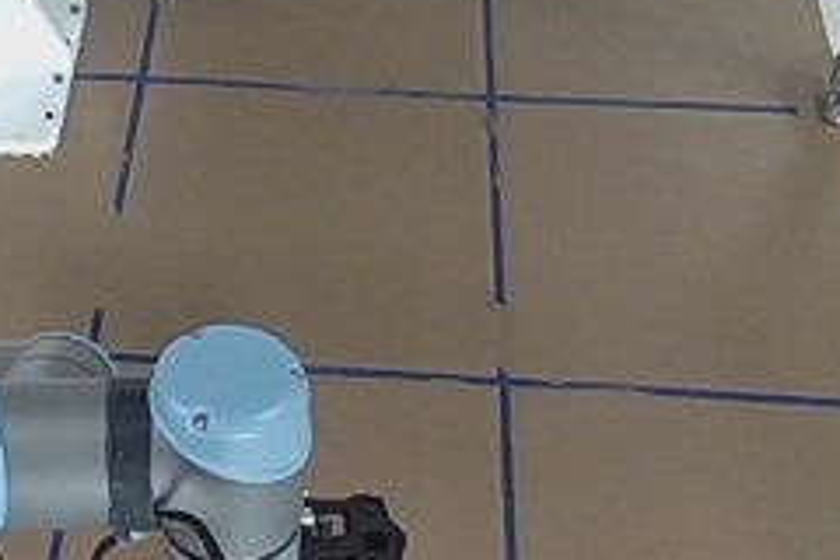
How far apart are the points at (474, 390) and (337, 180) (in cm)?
30.4
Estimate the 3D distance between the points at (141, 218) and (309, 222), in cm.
17.7
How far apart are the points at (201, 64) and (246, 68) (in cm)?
5.3
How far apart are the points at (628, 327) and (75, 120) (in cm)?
64.0
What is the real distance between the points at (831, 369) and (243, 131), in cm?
65.8
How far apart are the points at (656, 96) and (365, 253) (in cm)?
41.3
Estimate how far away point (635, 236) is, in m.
1.351
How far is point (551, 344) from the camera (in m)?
1.268
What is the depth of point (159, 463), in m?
0.611
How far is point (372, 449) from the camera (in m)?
1.193
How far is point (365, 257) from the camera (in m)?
1.333
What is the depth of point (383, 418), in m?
1.216
